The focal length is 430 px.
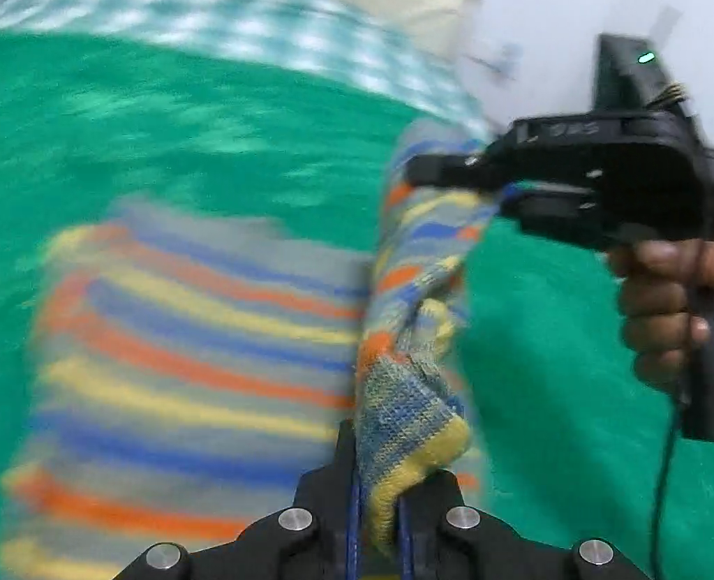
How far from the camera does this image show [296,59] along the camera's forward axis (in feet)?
3.097

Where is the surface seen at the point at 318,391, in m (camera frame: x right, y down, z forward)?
(-0.019, 0.050, 0.207)

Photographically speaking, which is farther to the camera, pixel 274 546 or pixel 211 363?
pixel 211 363

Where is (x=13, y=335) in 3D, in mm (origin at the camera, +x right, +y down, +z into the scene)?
(-167, 18, 159)

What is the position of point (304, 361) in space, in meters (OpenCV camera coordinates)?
(-0.027, 0.036, 0.219)

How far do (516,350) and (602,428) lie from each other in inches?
3.83

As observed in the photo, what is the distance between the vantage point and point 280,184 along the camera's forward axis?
371 mm

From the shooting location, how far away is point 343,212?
14.83 inches

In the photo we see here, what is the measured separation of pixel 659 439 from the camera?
30.8 centimetres

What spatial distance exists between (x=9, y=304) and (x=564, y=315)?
45.7 cm

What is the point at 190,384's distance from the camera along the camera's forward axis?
0.587 feet

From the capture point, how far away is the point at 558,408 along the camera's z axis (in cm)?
28.6

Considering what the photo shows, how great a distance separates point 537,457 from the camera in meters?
0.239

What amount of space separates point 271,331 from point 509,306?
230mm

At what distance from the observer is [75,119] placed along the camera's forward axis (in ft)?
1.080

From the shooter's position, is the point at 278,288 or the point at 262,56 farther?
the point at 262,56

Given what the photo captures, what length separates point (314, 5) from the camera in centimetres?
110.8

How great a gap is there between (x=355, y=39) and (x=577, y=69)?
1146 millimetres

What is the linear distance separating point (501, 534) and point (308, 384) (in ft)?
0.486

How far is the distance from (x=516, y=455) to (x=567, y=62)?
1972mm

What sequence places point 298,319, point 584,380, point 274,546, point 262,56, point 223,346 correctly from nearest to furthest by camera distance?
1. point 274,546
2. point 223,346
3. point 298,319
4. point 584,380
5. point 262,56

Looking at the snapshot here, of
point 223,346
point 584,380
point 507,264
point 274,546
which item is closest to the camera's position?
point 274,546
